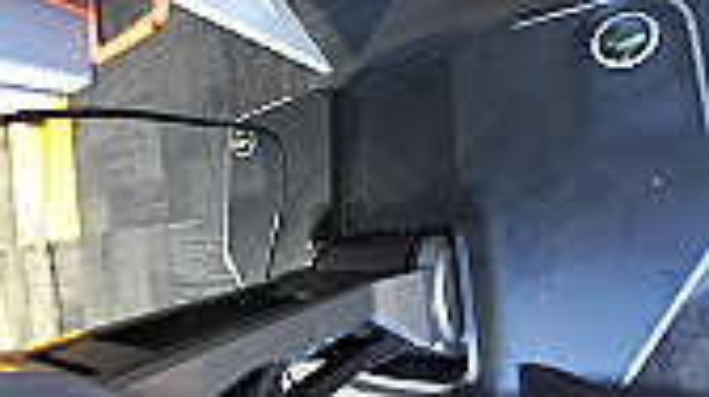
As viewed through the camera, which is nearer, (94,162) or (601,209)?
(601,209)

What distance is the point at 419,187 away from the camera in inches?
20.46

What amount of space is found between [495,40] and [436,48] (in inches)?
12.74

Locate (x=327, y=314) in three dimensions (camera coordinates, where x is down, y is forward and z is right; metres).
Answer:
(0.082, 0.267, -0.012)

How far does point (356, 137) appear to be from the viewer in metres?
0.597

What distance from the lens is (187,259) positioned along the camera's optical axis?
1155mm

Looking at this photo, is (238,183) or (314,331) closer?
(314,331)

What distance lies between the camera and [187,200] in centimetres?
115.1

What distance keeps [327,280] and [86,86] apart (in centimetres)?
158.9

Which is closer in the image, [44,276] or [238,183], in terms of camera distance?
[238,183]

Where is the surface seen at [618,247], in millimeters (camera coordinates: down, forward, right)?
(46, 371, 277)

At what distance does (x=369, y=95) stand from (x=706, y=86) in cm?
40.1

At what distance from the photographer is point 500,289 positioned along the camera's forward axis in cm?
42.4

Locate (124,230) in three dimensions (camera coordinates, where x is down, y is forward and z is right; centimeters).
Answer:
(10.3, 133.1, -79.6)

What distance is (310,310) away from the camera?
25.2 centimetres

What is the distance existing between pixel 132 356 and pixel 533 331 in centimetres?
38.7

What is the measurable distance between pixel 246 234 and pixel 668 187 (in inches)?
22.73

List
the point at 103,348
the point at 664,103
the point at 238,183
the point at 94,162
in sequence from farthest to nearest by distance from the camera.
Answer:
the point at 94,162, the point at 238,183, the point at 664,103, the point at 103,348

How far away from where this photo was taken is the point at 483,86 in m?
0.462

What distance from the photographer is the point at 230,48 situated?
1.050 m

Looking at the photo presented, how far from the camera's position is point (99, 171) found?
55.91 inches

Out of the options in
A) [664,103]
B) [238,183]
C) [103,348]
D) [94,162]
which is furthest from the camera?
[94,162]

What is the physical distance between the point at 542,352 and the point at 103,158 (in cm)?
155.3
